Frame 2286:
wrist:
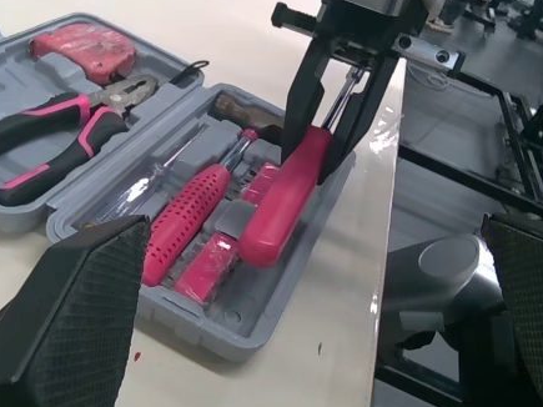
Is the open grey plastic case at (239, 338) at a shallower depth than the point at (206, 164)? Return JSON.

{"result": true}

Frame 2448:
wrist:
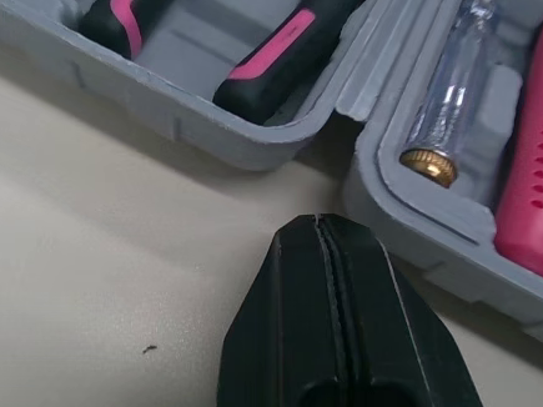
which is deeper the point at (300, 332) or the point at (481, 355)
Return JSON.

{"result": "point at (481, 355)"}

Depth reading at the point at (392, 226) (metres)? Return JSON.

{"result_m": 0.095}

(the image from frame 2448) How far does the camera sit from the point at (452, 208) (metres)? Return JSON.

{"result_m": 0.098}

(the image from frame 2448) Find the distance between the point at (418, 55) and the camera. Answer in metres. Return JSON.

{"result_m": 0.112}

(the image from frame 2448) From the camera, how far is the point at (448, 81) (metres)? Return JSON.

{"result_m": 0.117}

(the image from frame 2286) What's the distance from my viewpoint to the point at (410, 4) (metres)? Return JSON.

{"result_m": 0.232}

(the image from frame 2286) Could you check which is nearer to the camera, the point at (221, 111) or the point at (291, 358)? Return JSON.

{"result": "point at (291, 358)"}

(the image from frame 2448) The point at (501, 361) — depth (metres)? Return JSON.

{"result_m": 0.105}

